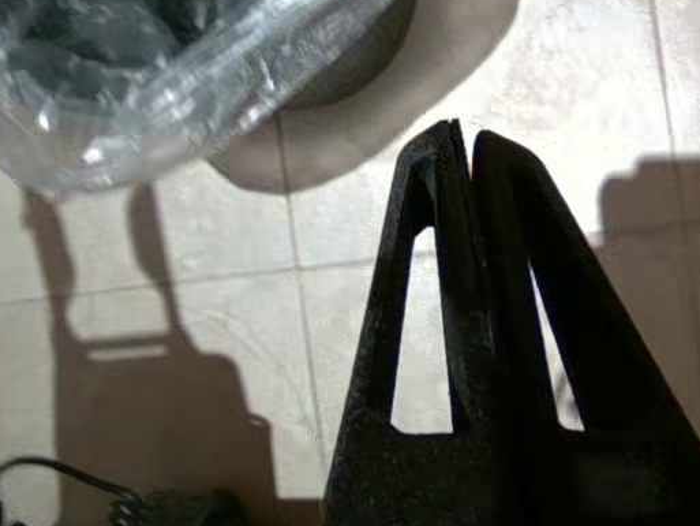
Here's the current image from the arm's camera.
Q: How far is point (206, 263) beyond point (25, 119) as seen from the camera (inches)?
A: 12.4
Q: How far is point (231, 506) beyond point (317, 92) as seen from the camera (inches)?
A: 3.7
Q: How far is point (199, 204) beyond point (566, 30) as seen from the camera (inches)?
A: 4.1
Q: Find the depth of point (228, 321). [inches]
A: 28.7
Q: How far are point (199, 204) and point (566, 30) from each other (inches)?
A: 12.6
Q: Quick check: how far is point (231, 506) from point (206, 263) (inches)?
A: 7.5
